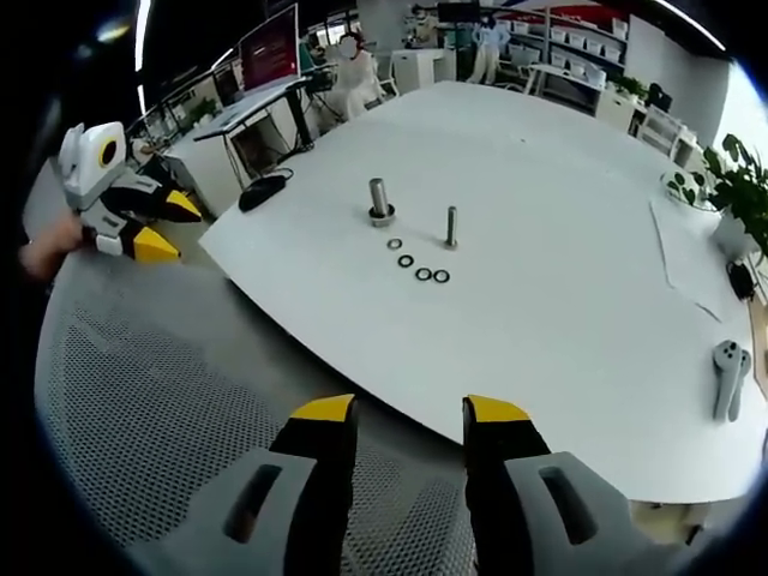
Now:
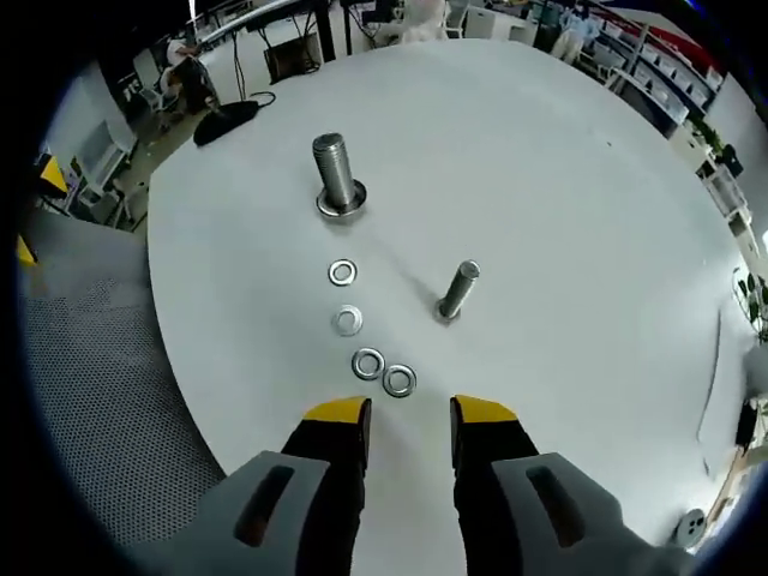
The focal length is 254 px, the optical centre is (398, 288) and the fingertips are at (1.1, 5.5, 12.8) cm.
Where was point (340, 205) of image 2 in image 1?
[382, 215]
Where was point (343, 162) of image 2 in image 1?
[382, 192]
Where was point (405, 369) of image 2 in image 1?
[443, 269]
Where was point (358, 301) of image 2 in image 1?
[407, 252]
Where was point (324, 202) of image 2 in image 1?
[373, 215]
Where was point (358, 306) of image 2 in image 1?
[408, 254]
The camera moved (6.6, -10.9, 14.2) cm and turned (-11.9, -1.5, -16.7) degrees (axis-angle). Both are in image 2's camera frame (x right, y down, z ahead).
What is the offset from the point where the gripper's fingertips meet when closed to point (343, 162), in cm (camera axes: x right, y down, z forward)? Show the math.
Match in image 1: (382, 192)
Lens distortion: too large to triangulate
Estimated depth ≈ 13.4 cm
Right of the camera ≈ -3.2 cm
Down from the camera ≈ -7.4 cm
Offset = (right, down, depth) − fingertips = (-3.2, -7.4, 13.4) − (1.1, 5.5, 12.8) = (-4.3, -12.9, 0.6) cm
Would closing now pinch that exact spot? no
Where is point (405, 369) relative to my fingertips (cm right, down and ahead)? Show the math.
Match in image 1: (443, 269)
Lens distortion: small
Corrected for the turn = (443, 269) rotated by (11.9, 1.5, 16.7) degrees = (463, 230)
Shift in y = 230 − 369 = -139 px
Pixels from centre = 230 − 288 = -58 px
Depth = (focal length × move down − pixels from centre × move ahead) / shift = (254 × (-10.9) − (-58) × 14.2) / (-139) = (-2768.6 − (-823.6)) / (-139) = -1945 / (-139) = 14.0 cm
Right of the camera ≈ 0.4 cm
Down from the camera ≈ 4.7 cm
Offset = (right, down, depth) − fingertips = (0.4, 4.7, 14.0) − (1.1, 5.5, 12.8) = (-0.7, -0.8, 1.2) cm
Would closing now pinch that exact spot? maybe
